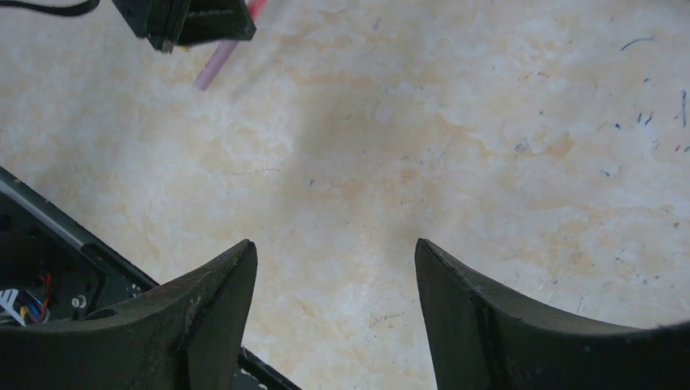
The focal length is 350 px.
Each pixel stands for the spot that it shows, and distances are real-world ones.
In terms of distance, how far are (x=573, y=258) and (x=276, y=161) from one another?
0.817 ft

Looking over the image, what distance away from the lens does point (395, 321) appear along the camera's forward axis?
28.6 centimetres

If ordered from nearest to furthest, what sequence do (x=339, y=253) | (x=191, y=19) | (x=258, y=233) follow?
(x=191, y=19) < (x=339, y=253) < (x=258, y=233)

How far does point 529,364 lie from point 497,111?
0.797 feet

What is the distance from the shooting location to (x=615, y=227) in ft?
0.799

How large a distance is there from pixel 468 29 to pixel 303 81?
0.142m

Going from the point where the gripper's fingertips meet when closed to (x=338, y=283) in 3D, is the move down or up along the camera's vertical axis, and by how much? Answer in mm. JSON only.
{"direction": "down", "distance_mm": 53}

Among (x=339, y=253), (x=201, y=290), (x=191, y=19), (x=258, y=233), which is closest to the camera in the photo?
(x=201, y=290)

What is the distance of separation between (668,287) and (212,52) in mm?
417

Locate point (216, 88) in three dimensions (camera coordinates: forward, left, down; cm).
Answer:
(34.0, 12.5, -10.5)

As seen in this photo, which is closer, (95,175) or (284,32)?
(284,32)

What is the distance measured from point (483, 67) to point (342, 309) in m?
0.227

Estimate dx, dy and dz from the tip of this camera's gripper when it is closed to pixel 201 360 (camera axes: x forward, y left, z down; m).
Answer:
(-0.060, 0.033, 0.021)

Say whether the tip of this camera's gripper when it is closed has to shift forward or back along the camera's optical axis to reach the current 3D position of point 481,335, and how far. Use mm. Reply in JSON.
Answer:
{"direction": "back", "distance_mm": 69}

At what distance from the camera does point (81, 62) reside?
392 millimetres

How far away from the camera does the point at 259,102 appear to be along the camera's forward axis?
32.6 cm

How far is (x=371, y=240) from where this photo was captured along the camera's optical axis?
0.963ft

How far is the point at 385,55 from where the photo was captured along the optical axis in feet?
0.961

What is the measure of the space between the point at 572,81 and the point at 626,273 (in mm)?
141

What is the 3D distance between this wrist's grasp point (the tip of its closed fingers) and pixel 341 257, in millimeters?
155

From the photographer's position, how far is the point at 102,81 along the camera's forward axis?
38.3cm

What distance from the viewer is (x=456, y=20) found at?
0.277 meters

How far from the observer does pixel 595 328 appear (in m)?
0.061

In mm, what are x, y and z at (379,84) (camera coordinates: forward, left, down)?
(294, -29, -94)

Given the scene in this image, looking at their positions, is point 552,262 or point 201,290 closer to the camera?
point 201,290

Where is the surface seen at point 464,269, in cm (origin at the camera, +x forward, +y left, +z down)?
(11.0, -3.7, 2.2)
